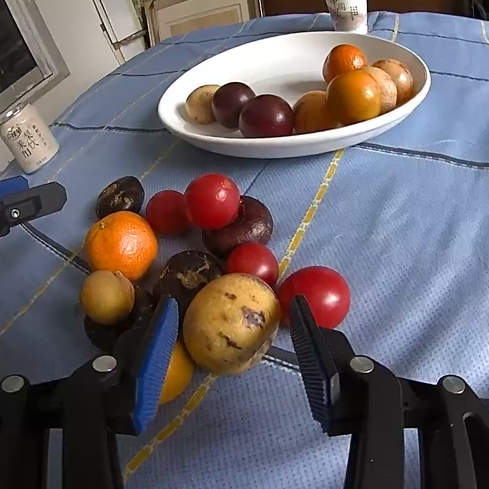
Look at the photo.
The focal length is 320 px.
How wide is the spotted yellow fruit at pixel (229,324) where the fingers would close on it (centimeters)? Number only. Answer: 3.6
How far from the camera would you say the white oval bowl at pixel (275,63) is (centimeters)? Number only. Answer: 35.5
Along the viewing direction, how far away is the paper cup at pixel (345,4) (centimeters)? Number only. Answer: 37.2
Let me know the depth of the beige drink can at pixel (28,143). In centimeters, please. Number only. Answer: 35.5
